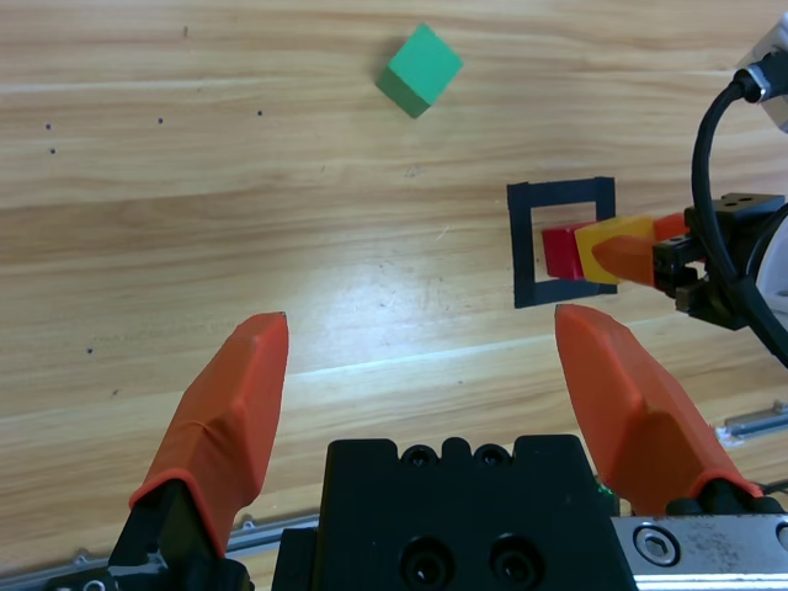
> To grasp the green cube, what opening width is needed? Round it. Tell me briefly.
I'd estimate 5 centimetres.
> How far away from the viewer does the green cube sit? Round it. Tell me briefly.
Looks like 33 centimetres.
